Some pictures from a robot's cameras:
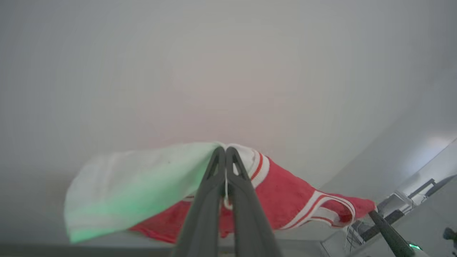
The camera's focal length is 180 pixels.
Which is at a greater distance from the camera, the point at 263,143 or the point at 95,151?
the point at 263,143
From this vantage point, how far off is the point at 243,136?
about 13.8 inches
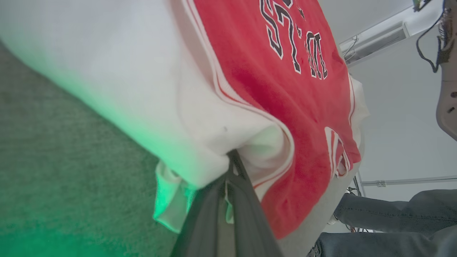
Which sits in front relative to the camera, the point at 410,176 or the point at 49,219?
the point at 49,219
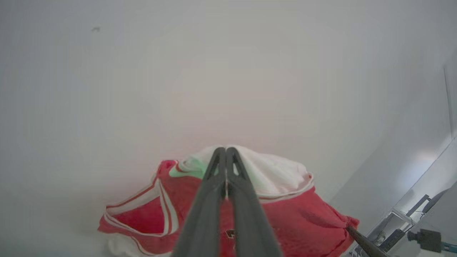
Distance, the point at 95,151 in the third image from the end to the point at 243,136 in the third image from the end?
about 9.9 inches
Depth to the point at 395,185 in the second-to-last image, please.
about 49.8 inches
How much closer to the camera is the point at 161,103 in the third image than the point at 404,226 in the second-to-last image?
15.4 inches
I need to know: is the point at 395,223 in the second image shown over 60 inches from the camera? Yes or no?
no
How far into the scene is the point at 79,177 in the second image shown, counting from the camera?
about 2.5 inches
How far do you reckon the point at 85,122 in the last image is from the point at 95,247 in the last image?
about 9.5 inches
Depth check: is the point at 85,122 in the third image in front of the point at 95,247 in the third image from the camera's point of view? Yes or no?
yes
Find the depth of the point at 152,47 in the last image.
about 9.1 inches
